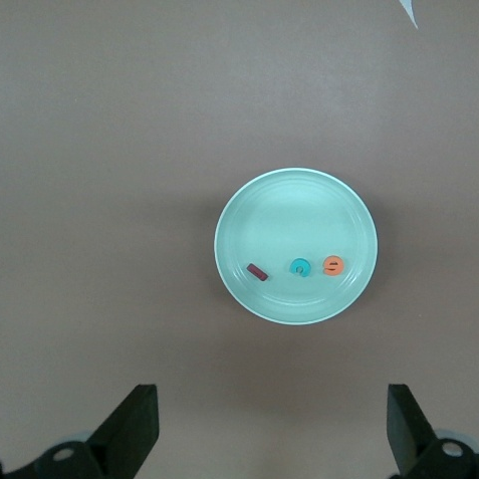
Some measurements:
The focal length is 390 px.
The sideways correction needed to align the end effector with the green plate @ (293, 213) is 4 mm to the right.
The gripper's remaining advance to be level with the green plate is 325 mm.
